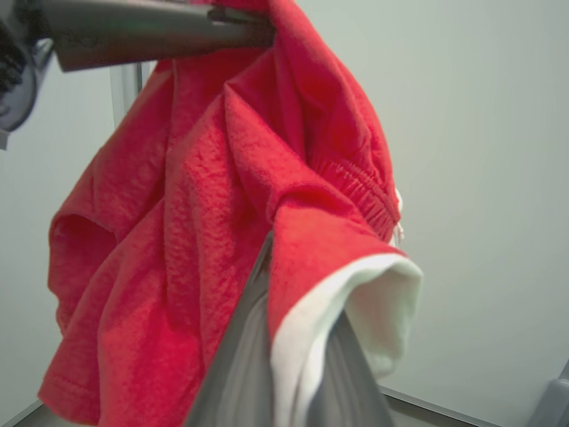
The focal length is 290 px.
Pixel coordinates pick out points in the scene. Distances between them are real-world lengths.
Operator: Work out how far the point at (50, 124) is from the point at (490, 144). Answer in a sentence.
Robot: distance from the point at (50, 124) to the point at (490, 144) is roughly 0.748 meters
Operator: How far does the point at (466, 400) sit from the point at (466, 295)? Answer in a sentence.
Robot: The segment joining the point at (466, 295) and the point at (466, 400) has a length of 0.249 meters.
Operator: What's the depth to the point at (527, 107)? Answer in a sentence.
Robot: The estimated depth of the point at (527, 107) from the camera is 0.450 meters.
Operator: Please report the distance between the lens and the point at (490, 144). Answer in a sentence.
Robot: From the look of it, the point at (490, 144) is 0.481 meters from the camera.
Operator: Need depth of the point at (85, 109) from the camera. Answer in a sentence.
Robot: From where the picture was taken, the point at (85, 109) is about 0.529 meters away.
